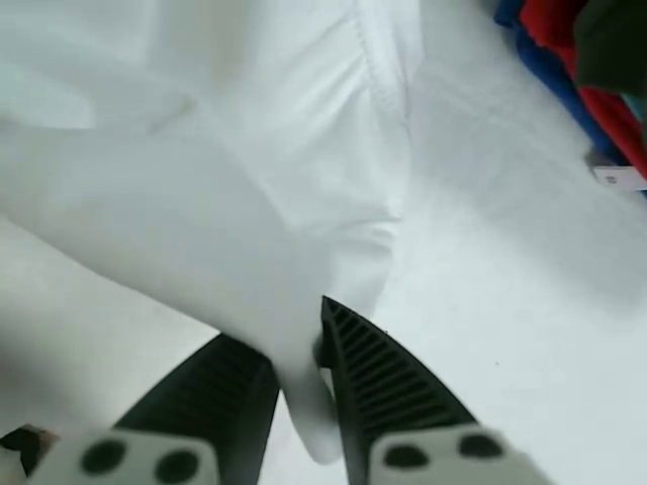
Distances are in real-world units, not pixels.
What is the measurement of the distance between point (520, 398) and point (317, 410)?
0.451 feet

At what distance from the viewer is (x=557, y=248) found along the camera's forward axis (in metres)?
0.192

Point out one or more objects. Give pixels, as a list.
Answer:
- white shirt (203, 202)

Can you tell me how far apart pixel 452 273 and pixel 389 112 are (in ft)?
0.241

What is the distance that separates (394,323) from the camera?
0.195 m

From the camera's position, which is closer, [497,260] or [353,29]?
[353,29]

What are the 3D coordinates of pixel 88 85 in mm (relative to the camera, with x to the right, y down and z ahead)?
(-72, -48, 145)

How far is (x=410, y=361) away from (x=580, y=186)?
0.129m

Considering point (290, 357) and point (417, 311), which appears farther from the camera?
point (417, 311)

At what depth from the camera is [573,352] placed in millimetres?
208

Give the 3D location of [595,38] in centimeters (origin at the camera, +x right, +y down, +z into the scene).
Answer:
(6.6, -4.7, 11.0)

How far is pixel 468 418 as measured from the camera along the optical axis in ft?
0.273

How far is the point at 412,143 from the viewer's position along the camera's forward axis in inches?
6.78

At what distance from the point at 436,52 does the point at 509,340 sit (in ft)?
0.410

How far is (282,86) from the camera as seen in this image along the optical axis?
0.149m

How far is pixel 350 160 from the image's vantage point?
159 millimetres

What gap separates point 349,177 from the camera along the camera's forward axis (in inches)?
6.35

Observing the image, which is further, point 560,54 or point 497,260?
point 497,260
